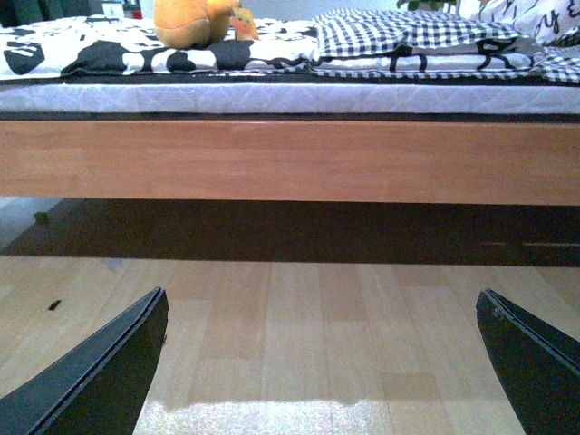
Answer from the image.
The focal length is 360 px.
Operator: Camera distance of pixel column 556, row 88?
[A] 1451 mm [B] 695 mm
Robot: [B] 695 mm
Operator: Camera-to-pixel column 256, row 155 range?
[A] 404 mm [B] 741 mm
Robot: [B] 741 mm
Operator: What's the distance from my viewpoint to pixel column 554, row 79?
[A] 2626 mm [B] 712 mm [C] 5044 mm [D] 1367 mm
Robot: [B] 712 mm
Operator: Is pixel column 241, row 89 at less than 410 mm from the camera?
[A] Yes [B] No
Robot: [B] No
